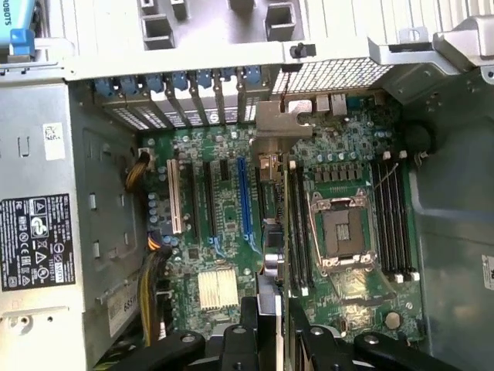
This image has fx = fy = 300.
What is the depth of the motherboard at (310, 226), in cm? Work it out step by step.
Real span ≈ 30.5 cm
Endpoints: (163, 241), (412, 216)
Span in pixels = sqrt((412 - 163)^2 + (241 - 216)^2) = 250 px
Distance from the camera = focal length * real span / span in pixels = 300 * 30.5 / 250 = 36.6 cm
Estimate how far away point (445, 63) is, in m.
0.243
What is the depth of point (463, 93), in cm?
27.2
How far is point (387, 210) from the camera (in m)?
0.371
